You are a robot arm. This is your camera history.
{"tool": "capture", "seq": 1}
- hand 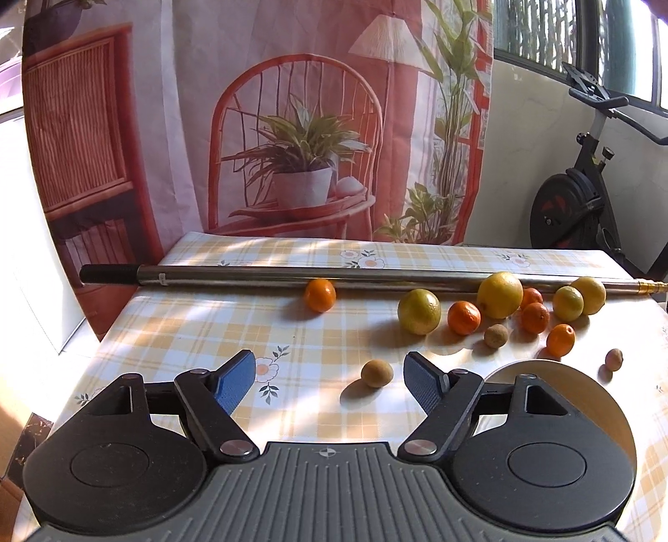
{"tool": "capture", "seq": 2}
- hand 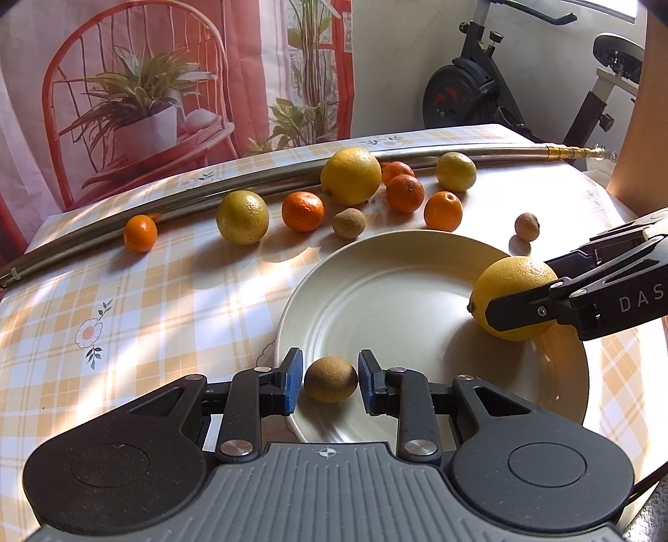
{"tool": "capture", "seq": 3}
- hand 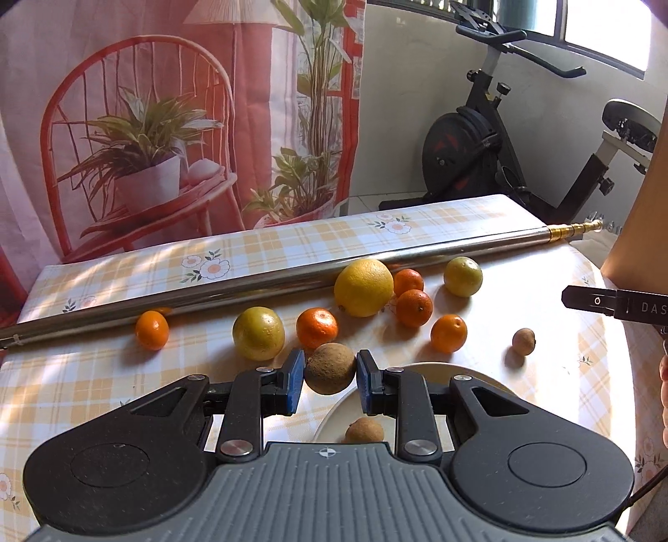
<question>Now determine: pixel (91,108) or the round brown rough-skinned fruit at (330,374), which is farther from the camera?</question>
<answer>pixel (91,108)</answer>
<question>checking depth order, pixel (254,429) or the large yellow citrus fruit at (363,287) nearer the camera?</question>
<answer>pixel (254,429)</answer>
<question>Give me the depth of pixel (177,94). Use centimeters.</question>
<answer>45.3 cm</answer>
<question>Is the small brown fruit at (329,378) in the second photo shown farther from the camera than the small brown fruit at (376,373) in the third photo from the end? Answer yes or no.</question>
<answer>no</answer>
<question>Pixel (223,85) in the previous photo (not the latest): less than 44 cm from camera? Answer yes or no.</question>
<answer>no</answer>
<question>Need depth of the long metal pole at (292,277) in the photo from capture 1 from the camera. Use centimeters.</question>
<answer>37.8 cm</answer>
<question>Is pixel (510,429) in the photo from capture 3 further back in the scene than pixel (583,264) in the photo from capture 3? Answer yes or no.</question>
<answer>no</answer>
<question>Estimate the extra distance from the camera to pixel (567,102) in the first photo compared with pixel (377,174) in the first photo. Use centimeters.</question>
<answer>26.4 cm</answer>
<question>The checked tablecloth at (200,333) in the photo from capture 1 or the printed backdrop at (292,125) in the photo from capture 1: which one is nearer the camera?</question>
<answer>the checked tablecloth</answer>
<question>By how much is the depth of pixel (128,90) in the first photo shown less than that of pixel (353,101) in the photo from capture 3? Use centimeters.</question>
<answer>51.1 cm</answer>
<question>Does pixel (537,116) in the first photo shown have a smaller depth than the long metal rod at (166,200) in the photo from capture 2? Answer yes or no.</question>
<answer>no</answer>
